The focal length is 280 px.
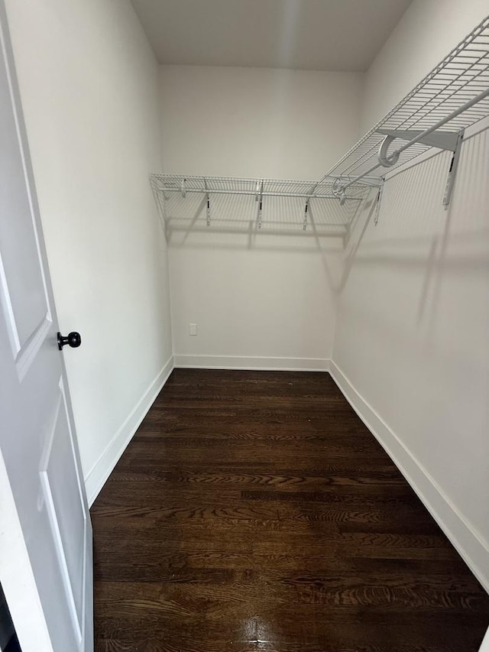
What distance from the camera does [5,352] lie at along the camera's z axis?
51 centimetres

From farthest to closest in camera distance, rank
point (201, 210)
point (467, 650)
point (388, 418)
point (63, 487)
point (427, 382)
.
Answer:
point (201, 210), point (388, 418), point (427, 382), point (467, 650), point (63, 487)

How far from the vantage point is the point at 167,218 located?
2492mm

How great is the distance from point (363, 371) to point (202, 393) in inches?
52.2

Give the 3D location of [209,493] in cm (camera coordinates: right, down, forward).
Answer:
(-18, 87, 145)

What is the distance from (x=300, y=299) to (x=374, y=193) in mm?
1043

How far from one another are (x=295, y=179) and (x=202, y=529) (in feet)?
8.32

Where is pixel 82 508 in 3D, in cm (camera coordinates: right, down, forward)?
(-61, 69, 106)

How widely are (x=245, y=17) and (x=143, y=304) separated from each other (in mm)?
1905

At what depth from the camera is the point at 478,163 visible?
1.18 metres

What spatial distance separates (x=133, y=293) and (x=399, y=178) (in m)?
1.86

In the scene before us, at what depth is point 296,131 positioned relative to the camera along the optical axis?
232cm

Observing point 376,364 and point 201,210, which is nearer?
point 376,364

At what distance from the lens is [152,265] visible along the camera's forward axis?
217cm

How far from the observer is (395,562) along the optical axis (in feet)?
3.85

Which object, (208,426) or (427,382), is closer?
(427,382)

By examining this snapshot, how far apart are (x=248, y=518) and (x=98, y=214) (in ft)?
5.40

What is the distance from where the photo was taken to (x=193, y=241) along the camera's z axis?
2555 millimetres

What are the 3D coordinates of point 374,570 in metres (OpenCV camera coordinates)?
(0.53, 1.00, 1.14)

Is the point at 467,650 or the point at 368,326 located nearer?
the point at 467,650

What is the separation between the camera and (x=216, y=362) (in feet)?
9.46

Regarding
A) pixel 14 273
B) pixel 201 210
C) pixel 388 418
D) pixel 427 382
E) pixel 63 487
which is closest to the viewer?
pixel 14 273

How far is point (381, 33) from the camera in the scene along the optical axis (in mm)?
1814
